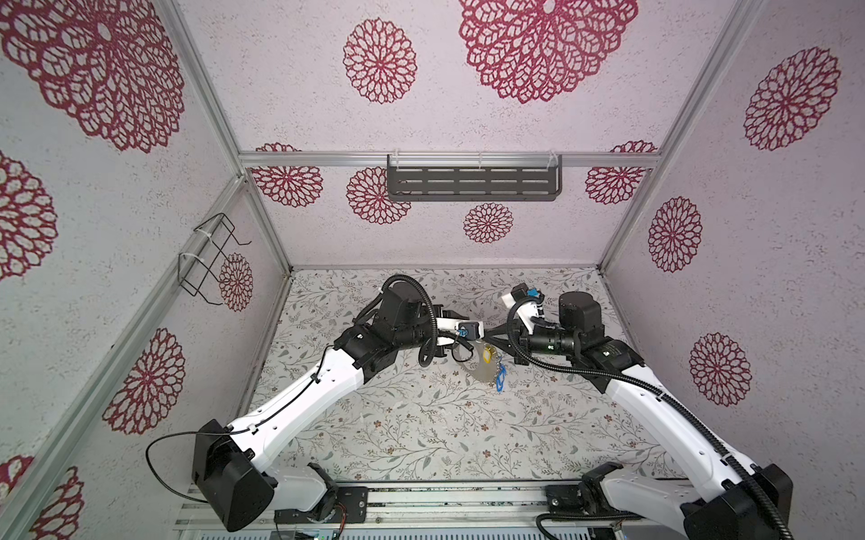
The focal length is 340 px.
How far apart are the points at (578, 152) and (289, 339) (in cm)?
102.2
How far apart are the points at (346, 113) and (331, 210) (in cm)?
31.7
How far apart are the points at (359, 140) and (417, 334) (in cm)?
61.3
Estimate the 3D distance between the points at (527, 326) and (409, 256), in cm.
71.0
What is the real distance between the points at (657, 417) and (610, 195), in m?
0.81
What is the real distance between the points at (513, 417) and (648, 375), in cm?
44.2
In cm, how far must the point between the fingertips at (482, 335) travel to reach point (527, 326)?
10.9
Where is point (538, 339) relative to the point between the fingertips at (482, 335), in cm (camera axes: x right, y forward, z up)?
9.5, -7.4, -0.1
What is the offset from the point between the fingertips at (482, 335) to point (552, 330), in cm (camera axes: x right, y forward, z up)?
12.0, -7.6, 1.8
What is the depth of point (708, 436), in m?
0.44
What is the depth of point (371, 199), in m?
1.07
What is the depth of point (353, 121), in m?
0.89
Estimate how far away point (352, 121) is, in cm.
88.2
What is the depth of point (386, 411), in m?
0.90
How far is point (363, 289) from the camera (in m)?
1.18
